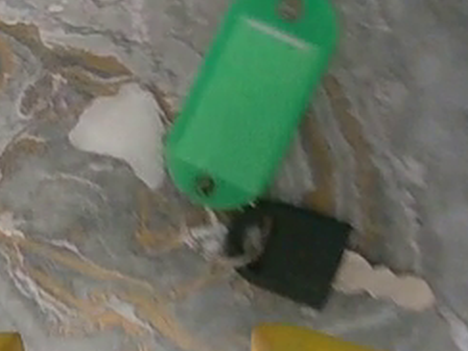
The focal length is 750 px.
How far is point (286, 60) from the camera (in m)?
0.147
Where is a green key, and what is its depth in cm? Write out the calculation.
Position in the image: (275, 43)
Opposite edges: (200, 67), (302, 116)
Size in the image = √((302 - 200)² + (116 - 67)²) = 113 px
True size ≈ 2.2 cm
Distance = focal length · true size / size in the image = 750 · 2.2 / 113 = 14.6 cm
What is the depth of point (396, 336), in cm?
14.7
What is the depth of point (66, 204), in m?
0.158
